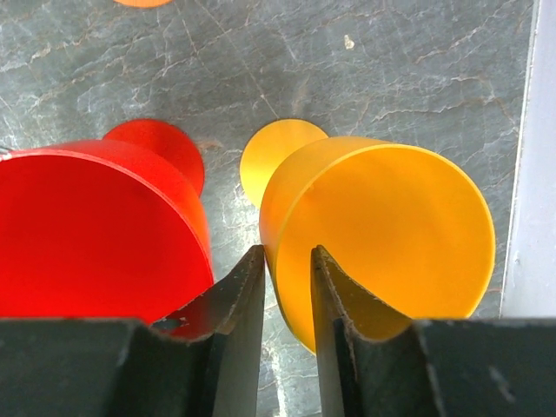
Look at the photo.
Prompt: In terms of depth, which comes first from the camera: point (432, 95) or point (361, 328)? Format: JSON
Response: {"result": "point (361, 328)"}

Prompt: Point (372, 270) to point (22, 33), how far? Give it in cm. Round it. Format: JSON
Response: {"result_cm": 24}

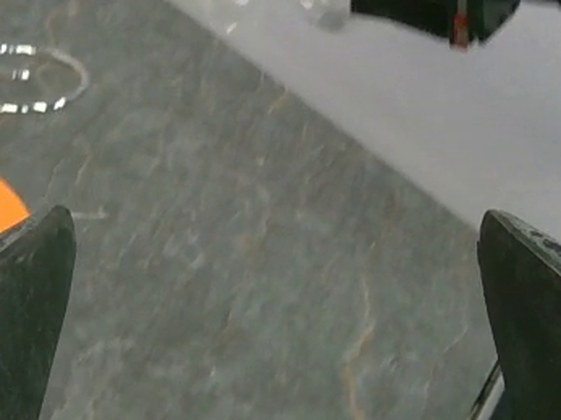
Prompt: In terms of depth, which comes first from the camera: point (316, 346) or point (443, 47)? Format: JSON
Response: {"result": "point (316, 346)"}

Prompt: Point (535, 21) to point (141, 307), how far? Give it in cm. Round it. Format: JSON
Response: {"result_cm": 51}

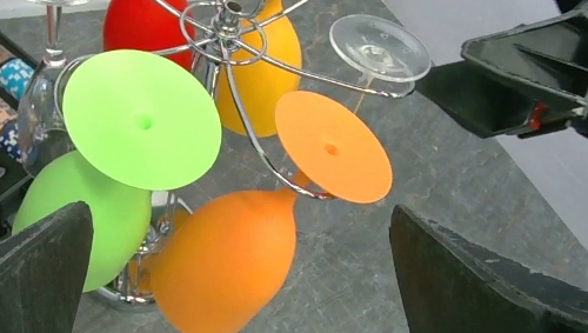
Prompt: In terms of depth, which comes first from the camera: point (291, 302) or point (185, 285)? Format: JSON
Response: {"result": "point (185, 285)"}

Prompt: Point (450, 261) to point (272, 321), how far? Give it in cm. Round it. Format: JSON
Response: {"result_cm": 49}

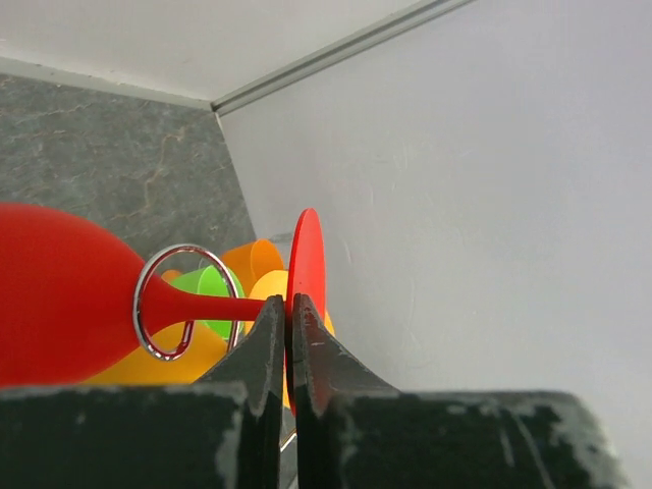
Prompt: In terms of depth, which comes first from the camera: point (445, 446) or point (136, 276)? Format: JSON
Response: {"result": "point (445, 446)"}

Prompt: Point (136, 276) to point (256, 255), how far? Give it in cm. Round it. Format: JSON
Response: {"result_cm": 45}

